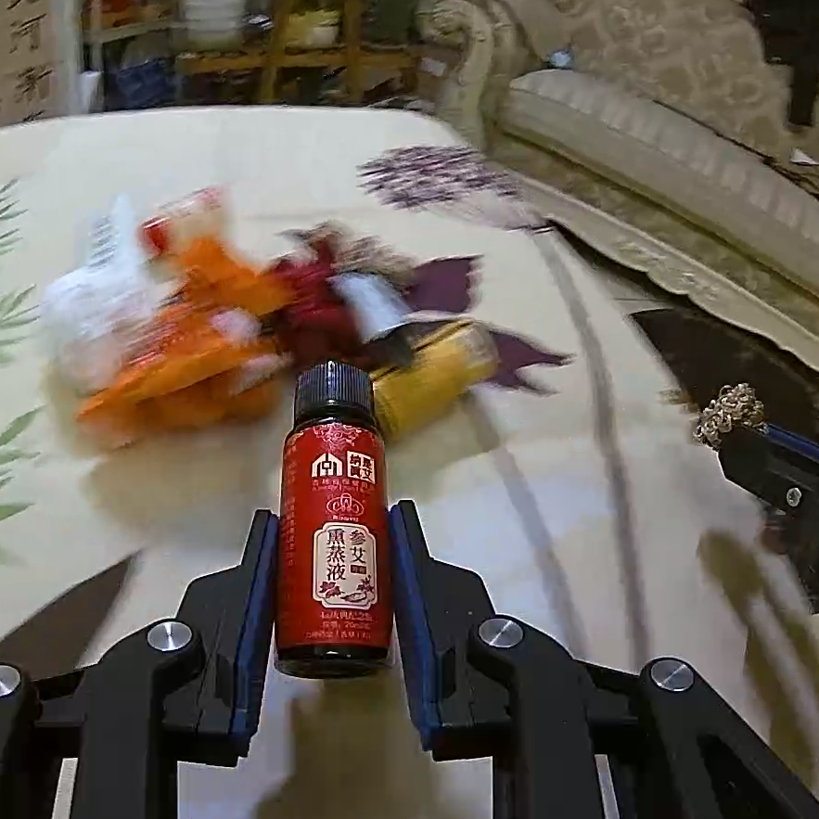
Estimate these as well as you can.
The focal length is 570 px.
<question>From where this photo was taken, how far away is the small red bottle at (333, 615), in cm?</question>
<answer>10.0 cm</answer>
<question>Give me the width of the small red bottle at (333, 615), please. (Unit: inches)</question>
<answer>0.9 in</answer>
